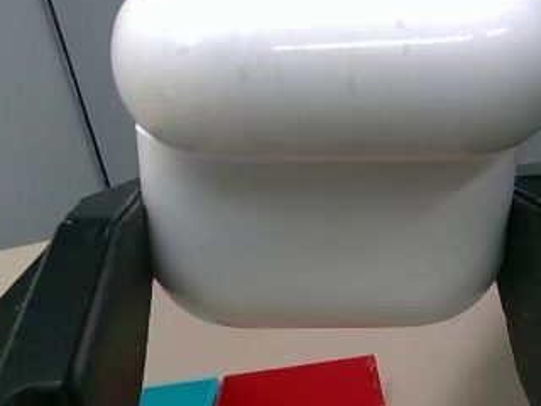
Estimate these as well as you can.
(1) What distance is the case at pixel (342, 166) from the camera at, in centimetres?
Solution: 8.1 cm
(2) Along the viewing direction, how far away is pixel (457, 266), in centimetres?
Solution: 8.6 cm
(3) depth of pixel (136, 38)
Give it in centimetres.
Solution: 6.9 cm
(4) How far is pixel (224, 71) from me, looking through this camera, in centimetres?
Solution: 6.9 cm
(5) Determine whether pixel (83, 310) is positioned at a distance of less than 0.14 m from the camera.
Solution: Yes
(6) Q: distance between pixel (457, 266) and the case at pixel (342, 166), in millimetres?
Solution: 20 mm
